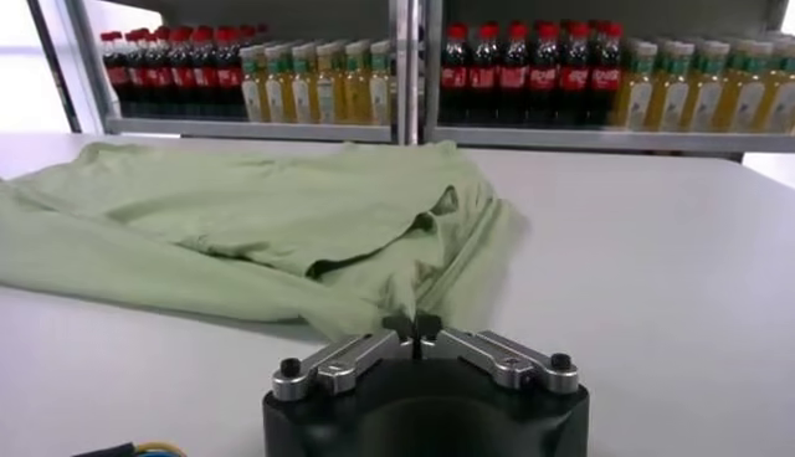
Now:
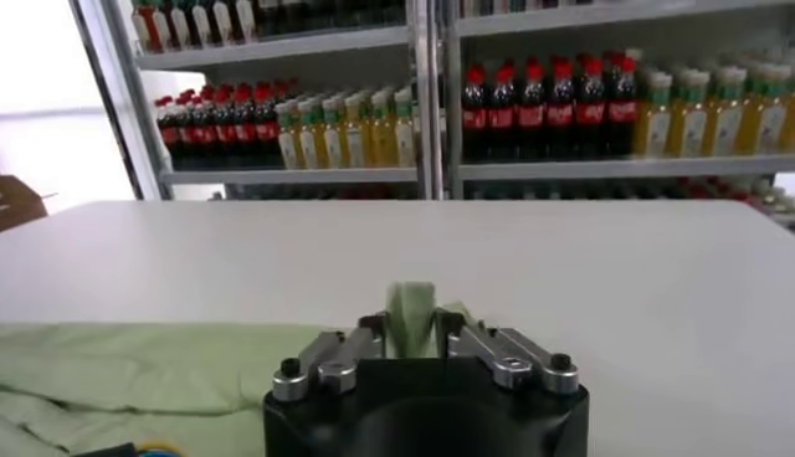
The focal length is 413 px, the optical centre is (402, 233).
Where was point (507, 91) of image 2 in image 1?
[490, 50]
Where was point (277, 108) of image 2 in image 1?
[241, 52]
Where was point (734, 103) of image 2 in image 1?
[715, 78]
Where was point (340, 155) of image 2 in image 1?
[309, 109]
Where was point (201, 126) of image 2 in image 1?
[155, 67]
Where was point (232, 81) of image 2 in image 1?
[193, 23]
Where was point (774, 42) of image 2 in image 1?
[752, 25]
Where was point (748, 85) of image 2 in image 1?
[729, 59]
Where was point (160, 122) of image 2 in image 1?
[107, 59]
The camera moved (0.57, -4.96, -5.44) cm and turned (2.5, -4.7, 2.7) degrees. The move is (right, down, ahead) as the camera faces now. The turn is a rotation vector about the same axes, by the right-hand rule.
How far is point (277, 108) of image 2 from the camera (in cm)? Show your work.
Match in image 1: (241, 52)
Lens distortion: small
With the camera's turn undone = (241, 52) rotated by (-2.5, 4.7, -2.7) degrees = (274, 84)
Parallax in y = 84 - 108 = -24 px
Pixels from centre = 84 - 233 = -149 px
Depth = (focal length * move down - pixels from centre * move ahead) / parallax = (413 * (-4.96) - (-149) * (-5.44)) / (-24) = (-2048.48 - 810.56) / (-24) = -2859.04 / (-24) = 119.1 cm
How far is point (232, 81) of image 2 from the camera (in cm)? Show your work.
Match in image 1: (193, 23)
Lens distortion: small
With the camera's turn undone = (193, 23) rotated by (-2.5, 4.7, -2.7) degrees = (229, 61)
Parallax in y = 61 - 81 = -20 px
Pixels from centre = 61 - 233 = -172 px
Depth = (focal length * move down - pixels from centre * move ahead) / parallax = (413 * (-4.96) - (-172) * (-5.44)) / (-20) = (-2048.48 - 935.68) / (-20) = -2984.16 / (-20) = 149.2 cm
